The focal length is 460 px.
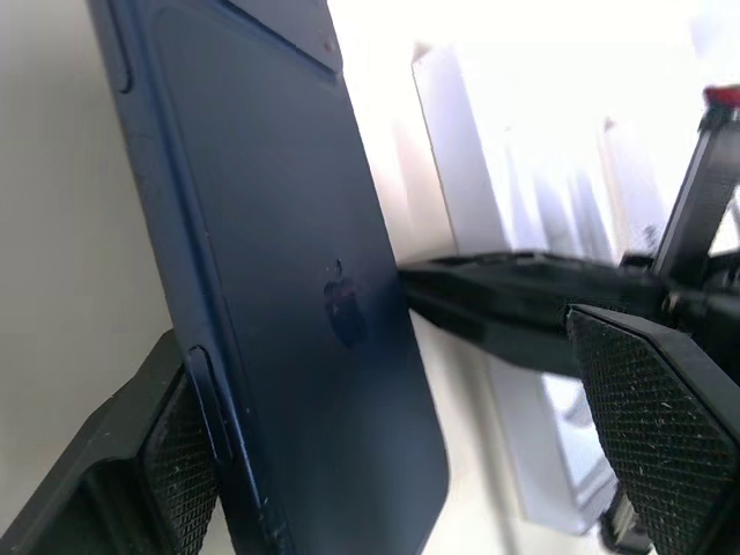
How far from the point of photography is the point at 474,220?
18.2cm

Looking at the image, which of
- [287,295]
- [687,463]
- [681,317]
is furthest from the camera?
[681,317]

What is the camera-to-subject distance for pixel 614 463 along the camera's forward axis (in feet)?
0.268

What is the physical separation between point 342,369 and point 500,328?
0.169 ft

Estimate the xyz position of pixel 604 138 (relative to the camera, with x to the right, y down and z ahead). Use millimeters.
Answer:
(154, -93, 299)

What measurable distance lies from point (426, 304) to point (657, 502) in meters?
0.082

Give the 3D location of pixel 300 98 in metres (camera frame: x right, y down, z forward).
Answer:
(-0.018, -0.045, 0.113)

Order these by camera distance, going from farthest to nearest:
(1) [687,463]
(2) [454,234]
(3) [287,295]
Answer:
(2) [454,234]
(3) [287,295]
(1) [687,463]

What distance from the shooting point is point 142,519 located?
2.37 inches

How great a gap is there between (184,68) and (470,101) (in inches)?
5.00

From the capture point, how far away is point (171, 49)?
2.91 inches

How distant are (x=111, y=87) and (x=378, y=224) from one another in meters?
0.080

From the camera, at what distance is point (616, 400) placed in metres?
0.081

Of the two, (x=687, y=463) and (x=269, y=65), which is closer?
(x=687, y=463)

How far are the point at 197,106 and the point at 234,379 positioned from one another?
45mm

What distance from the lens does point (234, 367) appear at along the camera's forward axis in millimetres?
69

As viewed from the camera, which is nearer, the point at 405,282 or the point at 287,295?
the point at 287,295

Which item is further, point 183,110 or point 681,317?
point 681,317

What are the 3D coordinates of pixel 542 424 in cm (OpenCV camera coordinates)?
(6.6, 5.6, 17.4)

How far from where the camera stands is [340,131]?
0.424ft

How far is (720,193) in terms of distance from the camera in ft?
0.445

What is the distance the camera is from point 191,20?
81 mm
